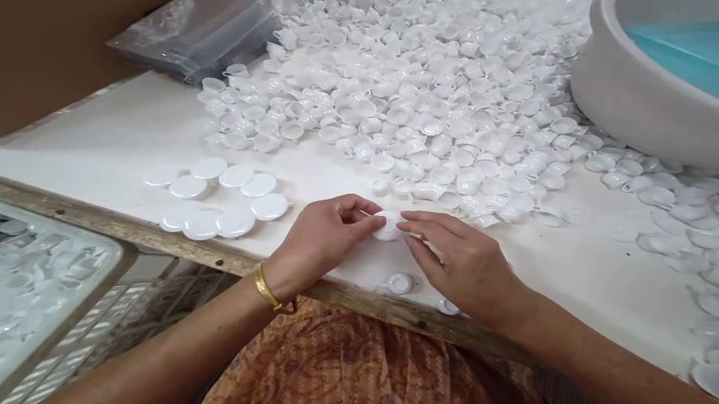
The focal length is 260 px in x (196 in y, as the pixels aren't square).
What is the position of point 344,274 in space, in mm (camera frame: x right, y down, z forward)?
(-14, 100, 308)

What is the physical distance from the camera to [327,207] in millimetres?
250

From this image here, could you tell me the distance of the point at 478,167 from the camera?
1.039 ft

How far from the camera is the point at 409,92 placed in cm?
34.9

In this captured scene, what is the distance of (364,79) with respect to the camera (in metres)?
0.344

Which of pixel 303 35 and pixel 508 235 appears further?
pixel 303 35

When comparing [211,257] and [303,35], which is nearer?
[211,257]

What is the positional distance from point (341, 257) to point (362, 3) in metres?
0.589

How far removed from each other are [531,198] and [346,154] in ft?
0.790

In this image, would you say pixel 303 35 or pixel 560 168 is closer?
pixel 560 168

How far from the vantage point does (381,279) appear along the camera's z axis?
0.299 m

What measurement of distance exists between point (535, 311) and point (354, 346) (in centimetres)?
19.6

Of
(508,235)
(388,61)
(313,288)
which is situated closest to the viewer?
(313,288)

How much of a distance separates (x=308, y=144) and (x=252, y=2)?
0.952 ft

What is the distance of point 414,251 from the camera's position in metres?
0.260

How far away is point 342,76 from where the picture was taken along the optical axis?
0.362 m

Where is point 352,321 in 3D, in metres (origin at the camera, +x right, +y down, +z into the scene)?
(-0.006, 0.182, 0.353)

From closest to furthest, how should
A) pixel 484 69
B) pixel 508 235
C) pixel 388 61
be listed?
pixel 508 235 < pixel 484 69 < pixel 388 61

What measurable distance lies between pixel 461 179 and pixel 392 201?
0.093 meters

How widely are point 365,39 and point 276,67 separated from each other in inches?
6.80

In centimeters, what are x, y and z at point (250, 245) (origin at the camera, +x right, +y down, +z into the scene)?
(-11.9, 6.0, 32.0)

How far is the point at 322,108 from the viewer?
355 mm

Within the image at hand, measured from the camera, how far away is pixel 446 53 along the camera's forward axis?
364 mm
